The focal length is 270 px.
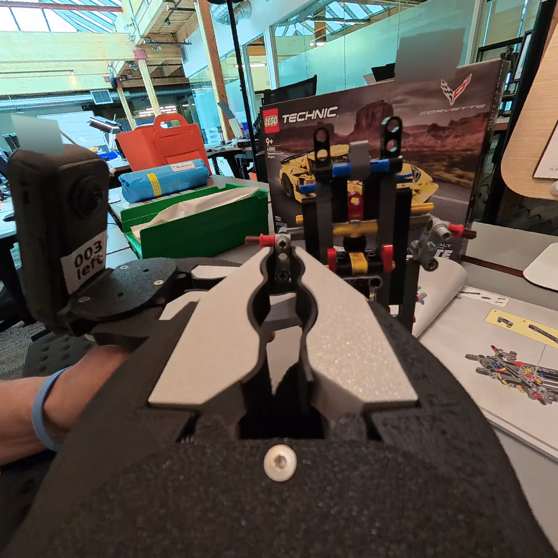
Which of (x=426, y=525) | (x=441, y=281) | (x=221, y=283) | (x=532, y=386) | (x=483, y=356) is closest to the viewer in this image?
(x=426, y=525)

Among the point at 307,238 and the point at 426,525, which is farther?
the point at 307,238

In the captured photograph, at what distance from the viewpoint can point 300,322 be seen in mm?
161

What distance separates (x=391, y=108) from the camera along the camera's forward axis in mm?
375

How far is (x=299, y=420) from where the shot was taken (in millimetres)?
245

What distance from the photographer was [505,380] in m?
0.24

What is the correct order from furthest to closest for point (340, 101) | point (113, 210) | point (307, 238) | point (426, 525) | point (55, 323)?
point (113, 210) → point (340, 101) → point (55, 323) → point (307, 238) → point (426, 525)

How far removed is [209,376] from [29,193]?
136 millimetres

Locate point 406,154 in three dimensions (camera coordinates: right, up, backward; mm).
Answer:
(187, 182, -386)

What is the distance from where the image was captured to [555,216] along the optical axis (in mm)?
1956

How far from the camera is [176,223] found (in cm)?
50.8

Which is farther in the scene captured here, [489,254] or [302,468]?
[489,254]

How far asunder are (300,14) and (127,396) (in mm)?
6454

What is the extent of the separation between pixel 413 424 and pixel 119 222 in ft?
3.59

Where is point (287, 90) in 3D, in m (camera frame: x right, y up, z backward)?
(0.048, 1.038, -1.474)

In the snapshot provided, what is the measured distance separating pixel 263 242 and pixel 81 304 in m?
0.12

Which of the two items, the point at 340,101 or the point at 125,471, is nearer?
the point at 125,471

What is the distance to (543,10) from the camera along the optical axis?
941mm

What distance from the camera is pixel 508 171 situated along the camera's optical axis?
0.34m

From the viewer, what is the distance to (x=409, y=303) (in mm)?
161

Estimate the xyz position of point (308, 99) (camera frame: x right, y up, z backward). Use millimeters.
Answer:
(52, 304, -452)

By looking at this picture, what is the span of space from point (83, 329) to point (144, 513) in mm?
150

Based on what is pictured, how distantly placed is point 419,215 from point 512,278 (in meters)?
0.35
